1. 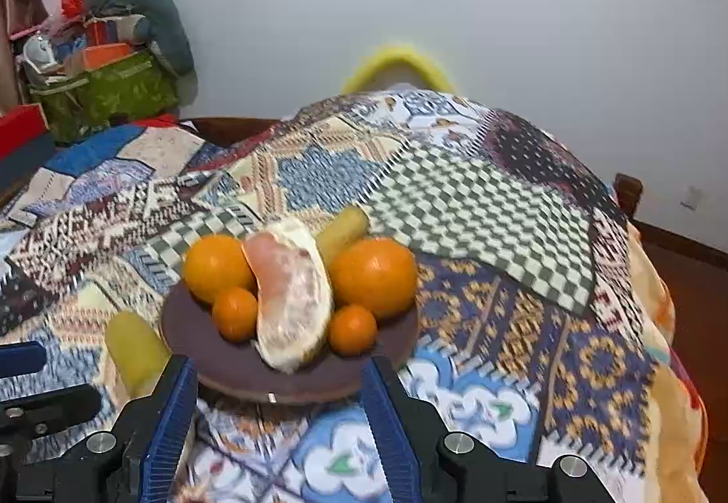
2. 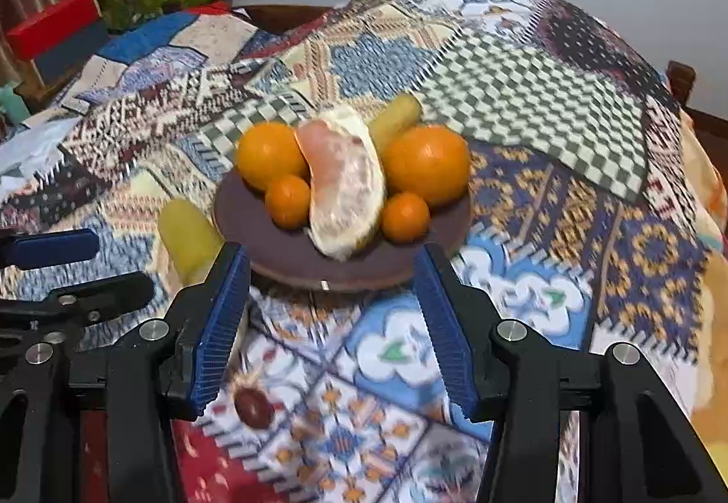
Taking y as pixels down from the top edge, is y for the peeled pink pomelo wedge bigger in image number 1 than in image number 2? Yes.
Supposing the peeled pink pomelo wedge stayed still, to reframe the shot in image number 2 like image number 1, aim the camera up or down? Up.
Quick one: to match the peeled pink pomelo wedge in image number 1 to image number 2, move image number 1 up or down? Up.
